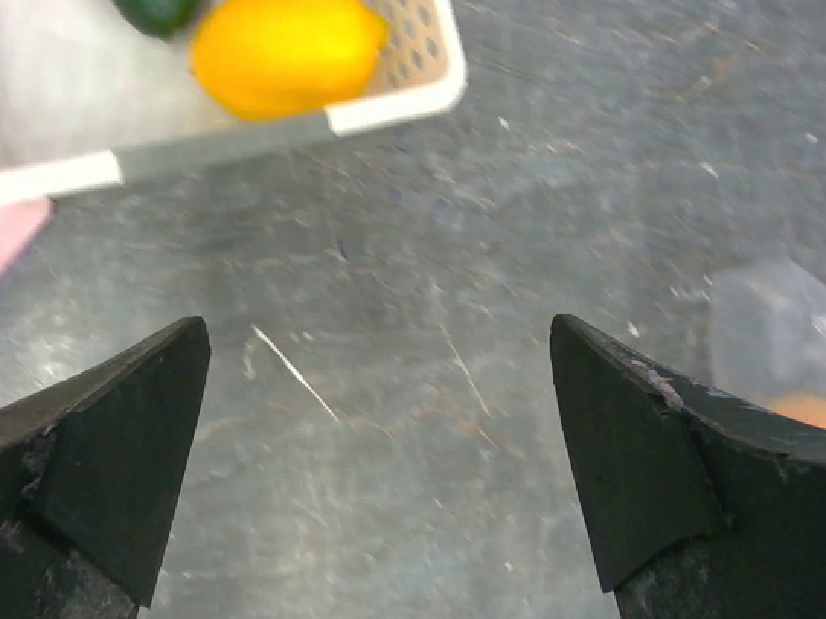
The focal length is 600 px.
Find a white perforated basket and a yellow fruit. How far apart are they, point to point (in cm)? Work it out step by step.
White perforated basket: at (29, 93), depth: about 26.9 cm
Yellow fruit: at (293, 43), depth: about 24.7 cm
Offset across the image: about 12.5 cm
Depth offset = 26.9 - 24.7 = 2.2 cm
Total distance = sqrt(offset across the image^2 + depth offset^2) = sqrt(12.5^2 + 2.2^2) = 12.7 cm
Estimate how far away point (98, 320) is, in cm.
27.8
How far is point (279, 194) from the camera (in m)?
0.308
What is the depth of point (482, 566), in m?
0.342
